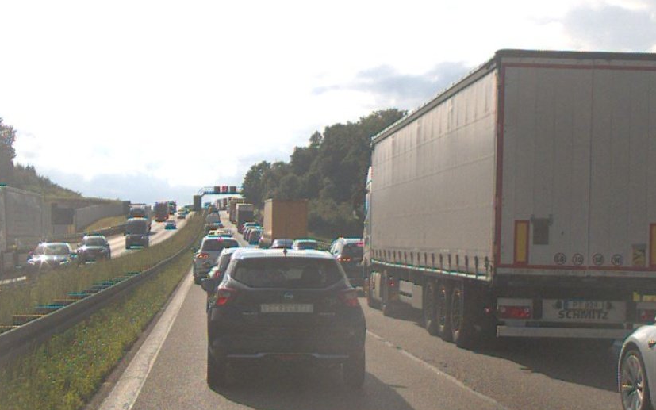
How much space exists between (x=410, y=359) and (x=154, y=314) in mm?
9408

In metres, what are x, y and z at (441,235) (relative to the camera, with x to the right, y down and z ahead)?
(1.89, 0.49, 21.58)

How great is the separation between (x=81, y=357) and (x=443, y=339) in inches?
340

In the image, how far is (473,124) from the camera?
19.2 metres

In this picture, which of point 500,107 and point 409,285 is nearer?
point 500,107

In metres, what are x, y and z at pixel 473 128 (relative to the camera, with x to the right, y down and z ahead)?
(2.15, -1.08, 19.24)

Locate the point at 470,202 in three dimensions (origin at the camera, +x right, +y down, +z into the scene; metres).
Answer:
(2.09, -0.03, 18.97)

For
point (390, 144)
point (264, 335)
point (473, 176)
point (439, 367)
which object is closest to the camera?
point (264, 335)

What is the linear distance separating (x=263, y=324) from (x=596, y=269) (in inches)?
228

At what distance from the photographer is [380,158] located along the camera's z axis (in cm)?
2989

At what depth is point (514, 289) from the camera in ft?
56.6

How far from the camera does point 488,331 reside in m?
19.5

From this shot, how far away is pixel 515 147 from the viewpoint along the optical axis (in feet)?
56.9

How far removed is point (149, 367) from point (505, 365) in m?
4.75

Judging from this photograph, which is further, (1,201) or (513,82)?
(1,201)

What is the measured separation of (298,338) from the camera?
13.5 metres

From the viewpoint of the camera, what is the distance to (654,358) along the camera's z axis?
1125cm

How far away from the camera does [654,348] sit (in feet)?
37.0

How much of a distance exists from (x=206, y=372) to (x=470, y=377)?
317cm

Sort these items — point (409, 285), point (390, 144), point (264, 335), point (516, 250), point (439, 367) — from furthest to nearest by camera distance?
1. point (390, 144)
2. point (409, 285)
3. point (516, 250)
4. point (439, 367)
5. point (264, 335)

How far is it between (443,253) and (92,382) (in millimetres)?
9193

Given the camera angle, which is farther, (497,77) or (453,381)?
(497,77)

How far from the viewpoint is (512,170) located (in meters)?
17.6
